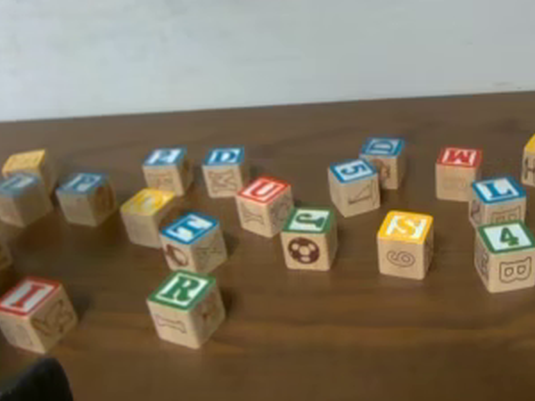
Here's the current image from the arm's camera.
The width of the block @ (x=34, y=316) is 0.044 m.
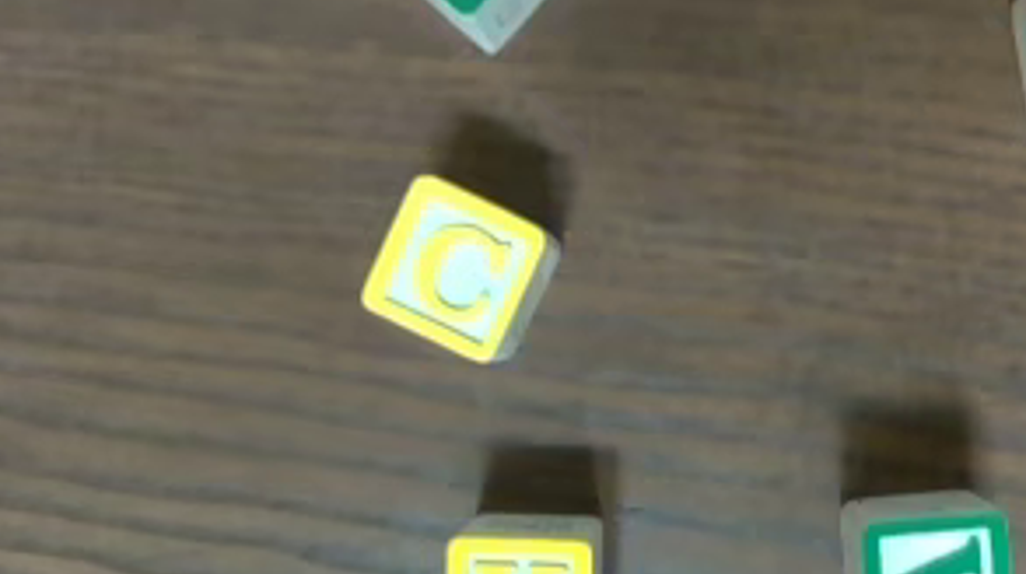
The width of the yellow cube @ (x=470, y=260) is 0.032 m.
